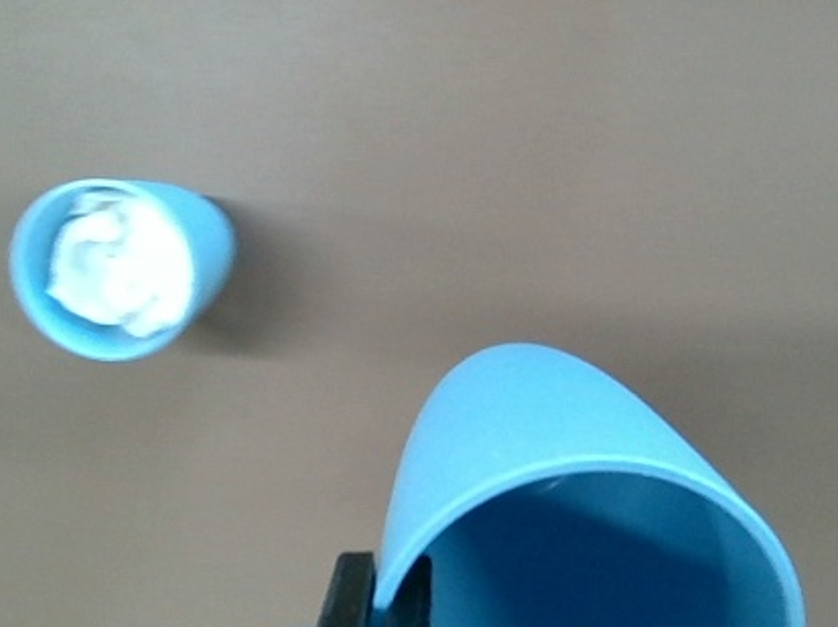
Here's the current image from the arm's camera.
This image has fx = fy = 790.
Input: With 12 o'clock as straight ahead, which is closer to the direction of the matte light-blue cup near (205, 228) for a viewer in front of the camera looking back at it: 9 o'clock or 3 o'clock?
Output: 3 o'clock.
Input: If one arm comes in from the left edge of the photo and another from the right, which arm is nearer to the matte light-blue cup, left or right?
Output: Left.
